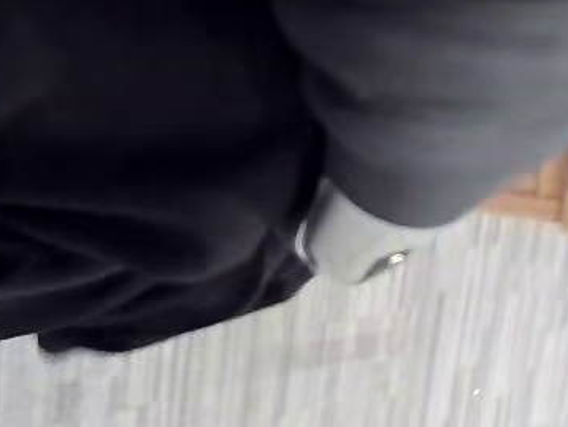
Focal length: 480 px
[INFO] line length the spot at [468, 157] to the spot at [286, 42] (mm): 34
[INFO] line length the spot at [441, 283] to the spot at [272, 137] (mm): 1243
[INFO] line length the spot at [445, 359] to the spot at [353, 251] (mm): 1375
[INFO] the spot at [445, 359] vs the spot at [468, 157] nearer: spot at [468, 157]
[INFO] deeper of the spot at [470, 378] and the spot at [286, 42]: spot at [470, 378]
